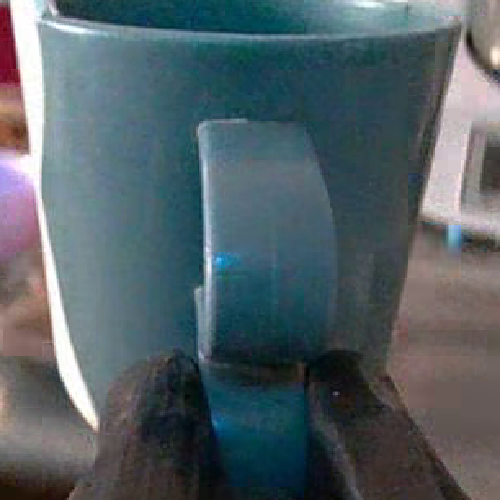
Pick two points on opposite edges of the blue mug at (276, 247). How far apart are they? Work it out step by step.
Actual size ~ 7.3 cm
Edge pixels: (41, 223), (407, 261)
Size in the image = sqrt((407 - 41)**2 + (261 - 223)**2) = 368 px
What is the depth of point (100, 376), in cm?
12.8
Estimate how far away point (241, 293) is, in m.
0.081
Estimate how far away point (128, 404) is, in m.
0.080
